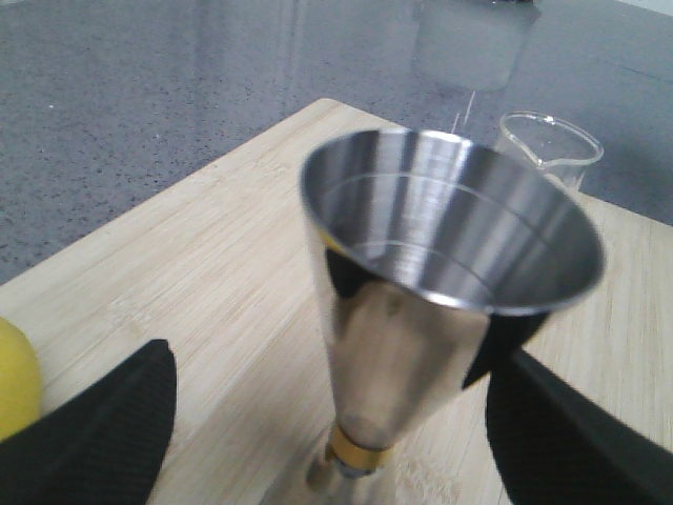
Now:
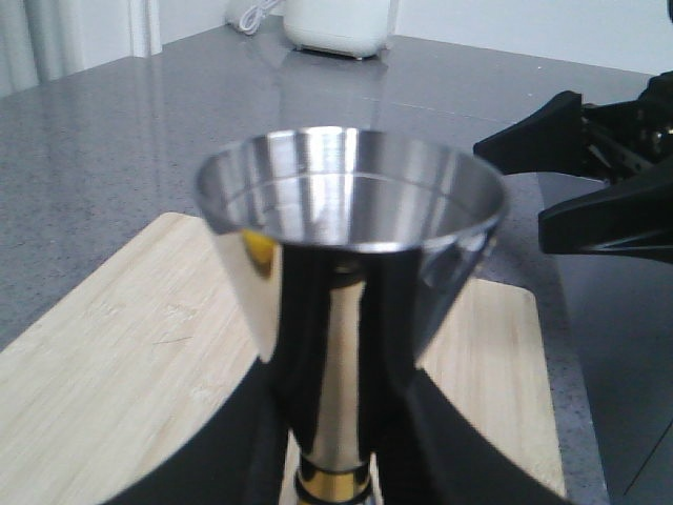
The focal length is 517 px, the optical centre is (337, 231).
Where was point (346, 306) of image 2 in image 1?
moved
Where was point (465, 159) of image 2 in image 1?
moved
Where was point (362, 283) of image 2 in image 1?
moved
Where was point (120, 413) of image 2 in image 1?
[291, 251]
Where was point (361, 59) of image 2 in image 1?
[512, 1]
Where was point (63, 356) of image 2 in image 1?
[238, 194]
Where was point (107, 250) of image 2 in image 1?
[266, 124]
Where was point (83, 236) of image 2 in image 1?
[244, 108]
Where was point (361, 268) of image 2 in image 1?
moved
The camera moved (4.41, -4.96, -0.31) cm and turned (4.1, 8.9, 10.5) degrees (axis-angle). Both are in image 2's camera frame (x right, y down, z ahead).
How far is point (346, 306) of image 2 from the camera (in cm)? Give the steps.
Match in image 1: it moved, so can't triangulate
Depth ≈ 6.7 cm
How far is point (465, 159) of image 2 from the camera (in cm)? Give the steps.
Match in image 1: it moved, so can't triangulate
Depth ≈ 9.7 cm
